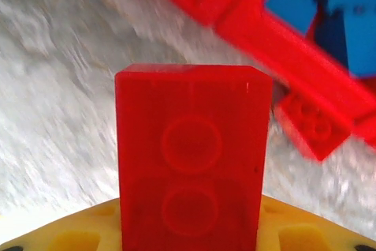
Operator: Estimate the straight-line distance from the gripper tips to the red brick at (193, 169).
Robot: 38 millimetres
